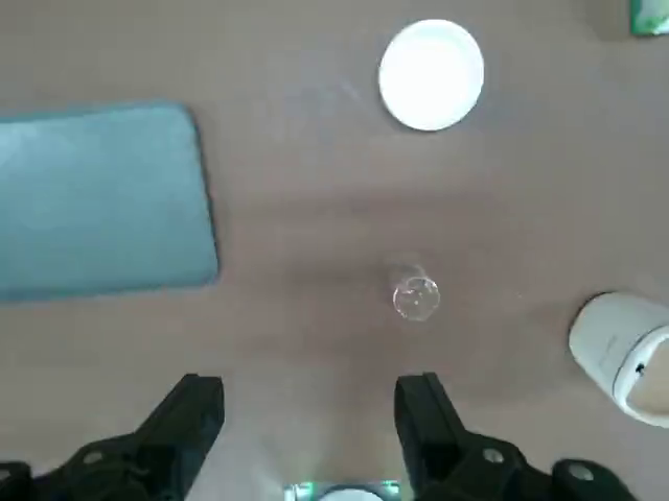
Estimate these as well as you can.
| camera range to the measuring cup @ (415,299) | 58.9 cm. |
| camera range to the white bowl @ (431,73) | 49.6 cm. |
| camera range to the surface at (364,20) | 48.6 cm. |
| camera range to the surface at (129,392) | 63.4 cm. |
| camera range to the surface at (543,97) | 51.3 cm. |
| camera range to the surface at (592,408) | 65.1 cm. |
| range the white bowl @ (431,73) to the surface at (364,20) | 10.3 cm. |
